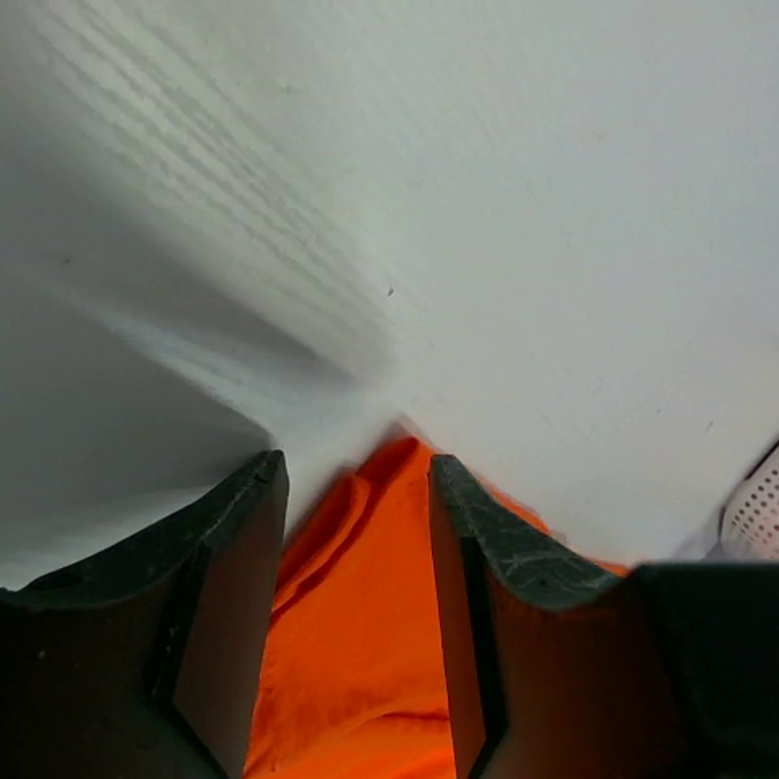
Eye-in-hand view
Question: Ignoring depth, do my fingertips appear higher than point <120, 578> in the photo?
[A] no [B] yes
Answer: B

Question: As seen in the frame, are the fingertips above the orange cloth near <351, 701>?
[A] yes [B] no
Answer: A

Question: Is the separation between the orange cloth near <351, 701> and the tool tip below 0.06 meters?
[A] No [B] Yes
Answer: A

